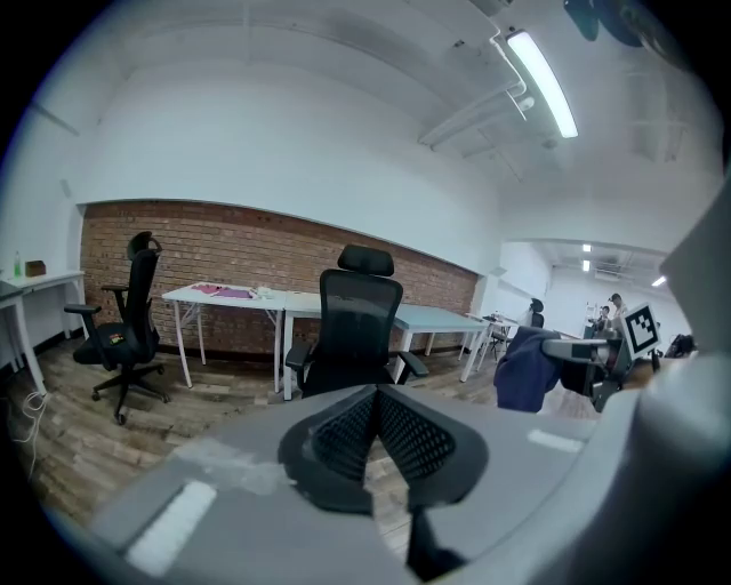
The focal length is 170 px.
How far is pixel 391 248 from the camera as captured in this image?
6.005 feet

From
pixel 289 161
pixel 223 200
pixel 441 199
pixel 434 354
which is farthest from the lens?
pixel 434 354

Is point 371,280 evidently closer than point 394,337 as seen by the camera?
Yes

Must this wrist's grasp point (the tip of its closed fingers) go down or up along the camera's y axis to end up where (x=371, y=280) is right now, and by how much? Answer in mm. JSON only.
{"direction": "up", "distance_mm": 191}

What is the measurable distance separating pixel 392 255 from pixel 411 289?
50.5 cm

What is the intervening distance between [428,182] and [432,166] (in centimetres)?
23.8

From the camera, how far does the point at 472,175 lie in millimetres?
1962

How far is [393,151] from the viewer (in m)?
1.439

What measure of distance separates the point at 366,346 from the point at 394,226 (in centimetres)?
125.4

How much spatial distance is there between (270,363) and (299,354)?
1124 mm

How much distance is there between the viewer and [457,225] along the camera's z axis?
6.615ft

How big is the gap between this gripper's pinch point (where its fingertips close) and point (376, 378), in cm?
91.6

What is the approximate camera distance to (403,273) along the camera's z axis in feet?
6.483

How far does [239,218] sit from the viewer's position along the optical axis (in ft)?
3.794

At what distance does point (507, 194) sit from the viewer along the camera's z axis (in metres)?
2.209

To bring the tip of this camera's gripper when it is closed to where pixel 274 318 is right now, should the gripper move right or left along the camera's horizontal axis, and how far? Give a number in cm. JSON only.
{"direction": "left", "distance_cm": 70.9}

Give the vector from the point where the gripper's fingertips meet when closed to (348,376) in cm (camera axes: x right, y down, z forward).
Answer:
(-12.8, 35.8, 80.7)

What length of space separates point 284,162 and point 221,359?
1.865 metres

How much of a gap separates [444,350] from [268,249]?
2.754 meters

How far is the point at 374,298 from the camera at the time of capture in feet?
3.386

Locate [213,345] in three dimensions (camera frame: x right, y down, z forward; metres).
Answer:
(-1.490, 0.402, 1.270)

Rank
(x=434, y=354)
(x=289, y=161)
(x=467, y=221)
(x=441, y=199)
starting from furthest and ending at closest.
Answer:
1. (x=434, y=354)
2. (x=467, y=221)
3. (x=441, y=199)
4. (x=289, y=161)

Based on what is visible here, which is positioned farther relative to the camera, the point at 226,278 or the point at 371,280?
the point at 226,278

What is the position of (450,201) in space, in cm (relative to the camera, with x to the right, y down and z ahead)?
(101.7, -129.3, 188.6)

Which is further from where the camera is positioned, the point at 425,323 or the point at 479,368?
the point at 479,368

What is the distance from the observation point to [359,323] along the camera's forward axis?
100.5 centimetres

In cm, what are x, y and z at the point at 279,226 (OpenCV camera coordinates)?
(-79.1, -66.4, 131.9)
